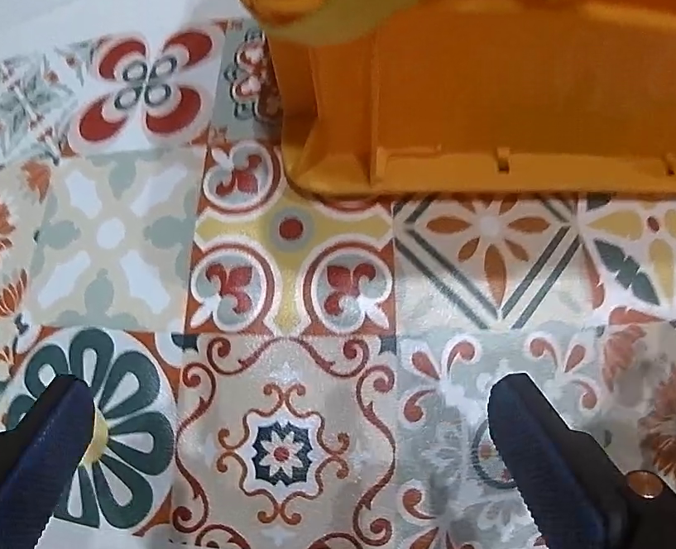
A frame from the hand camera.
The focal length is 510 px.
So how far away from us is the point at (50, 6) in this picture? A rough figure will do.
31 cm
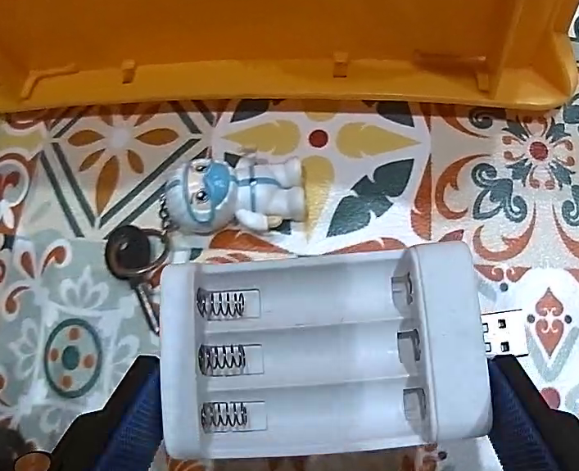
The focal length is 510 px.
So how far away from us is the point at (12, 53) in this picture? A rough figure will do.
20 cm
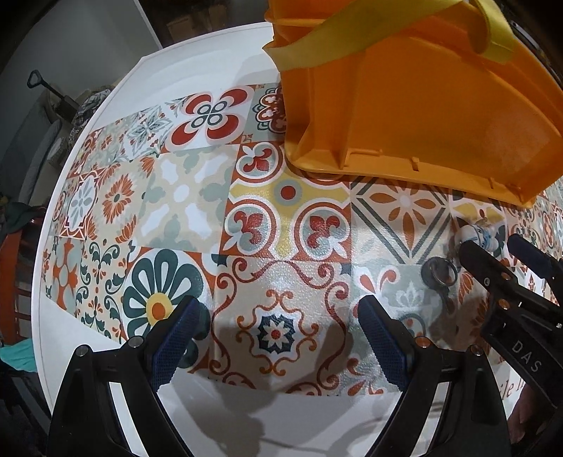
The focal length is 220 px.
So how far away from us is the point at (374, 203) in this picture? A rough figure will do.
15 cm
